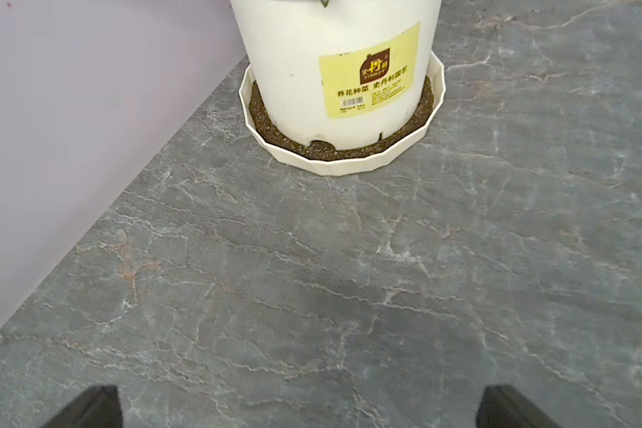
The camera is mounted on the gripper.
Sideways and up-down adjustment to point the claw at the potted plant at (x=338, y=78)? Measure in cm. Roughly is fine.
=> right by 3 centimeters and up by 4 centimeters
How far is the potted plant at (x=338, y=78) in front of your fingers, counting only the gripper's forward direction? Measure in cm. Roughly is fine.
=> approximately 17 centimeters
